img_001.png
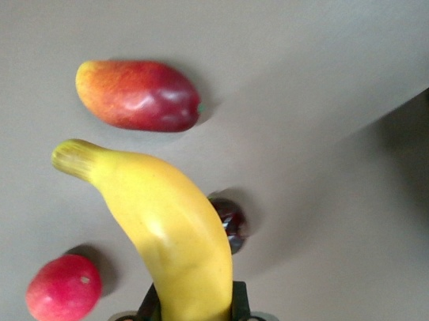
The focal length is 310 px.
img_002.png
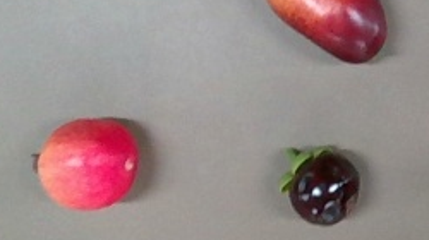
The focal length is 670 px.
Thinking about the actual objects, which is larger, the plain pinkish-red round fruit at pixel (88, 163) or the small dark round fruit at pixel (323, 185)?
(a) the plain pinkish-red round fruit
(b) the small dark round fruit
(a) the plain pinkish-red round fruit
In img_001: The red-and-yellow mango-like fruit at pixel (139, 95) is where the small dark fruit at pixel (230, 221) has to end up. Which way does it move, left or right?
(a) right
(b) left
(b) left
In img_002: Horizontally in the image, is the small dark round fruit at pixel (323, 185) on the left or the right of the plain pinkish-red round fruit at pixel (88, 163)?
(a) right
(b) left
(a) right
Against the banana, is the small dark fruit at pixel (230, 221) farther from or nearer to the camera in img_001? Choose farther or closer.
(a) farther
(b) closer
(a) farther
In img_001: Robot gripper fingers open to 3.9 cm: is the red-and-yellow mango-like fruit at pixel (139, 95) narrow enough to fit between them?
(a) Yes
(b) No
(b) No
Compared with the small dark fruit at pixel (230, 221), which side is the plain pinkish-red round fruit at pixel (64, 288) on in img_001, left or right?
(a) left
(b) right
(a) left
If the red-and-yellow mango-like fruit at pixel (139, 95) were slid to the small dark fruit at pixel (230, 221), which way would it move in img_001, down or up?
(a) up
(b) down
(b) down
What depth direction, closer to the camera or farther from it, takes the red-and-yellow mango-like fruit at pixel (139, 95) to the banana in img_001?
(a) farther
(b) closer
(b) closer
